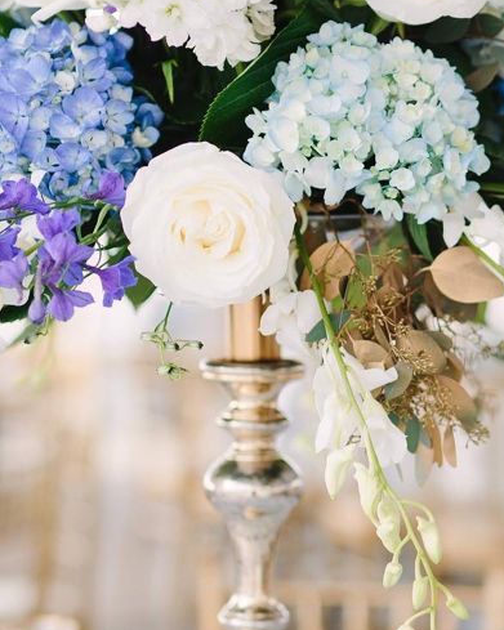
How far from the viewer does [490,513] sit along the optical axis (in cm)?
461

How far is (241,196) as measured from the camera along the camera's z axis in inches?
40.0

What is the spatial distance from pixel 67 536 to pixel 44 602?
5.85 ft

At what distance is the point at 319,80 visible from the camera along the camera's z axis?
1.04 m

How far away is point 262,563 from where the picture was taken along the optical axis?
1.25 m

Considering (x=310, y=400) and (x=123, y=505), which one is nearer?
(x=310, y=400)

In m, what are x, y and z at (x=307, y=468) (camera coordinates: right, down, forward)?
(0.15, 0.42, 4.78)

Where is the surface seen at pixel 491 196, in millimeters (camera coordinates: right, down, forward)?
(160, -79, 1168)

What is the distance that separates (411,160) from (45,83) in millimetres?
227

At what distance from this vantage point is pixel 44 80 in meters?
1.06

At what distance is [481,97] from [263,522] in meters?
0.33

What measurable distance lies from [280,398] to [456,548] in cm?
314

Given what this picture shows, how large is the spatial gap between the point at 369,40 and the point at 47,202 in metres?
0.22

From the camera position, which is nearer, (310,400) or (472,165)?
(472,165)

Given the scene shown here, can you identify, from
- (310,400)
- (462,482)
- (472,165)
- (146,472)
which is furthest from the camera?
(146,472)

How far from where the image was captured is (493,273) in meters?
1.06

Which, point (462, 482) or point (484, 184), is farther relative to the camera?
point (462, 482)

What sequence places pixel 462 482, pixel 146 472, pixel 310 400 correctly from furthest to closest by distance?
pixel 146 472
pixel 462 482
pixel 310 400

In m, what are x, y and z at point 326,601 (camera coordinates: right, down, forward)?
(0.14, 0.53, 3.23)

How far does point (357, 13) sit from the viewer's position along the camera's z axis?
3.75 feet

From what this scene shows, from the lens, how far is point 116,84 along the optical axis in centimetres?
108

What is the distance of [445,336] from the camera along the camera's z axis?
3.66 feet

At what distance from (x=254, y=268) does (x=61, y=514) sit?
4.63m
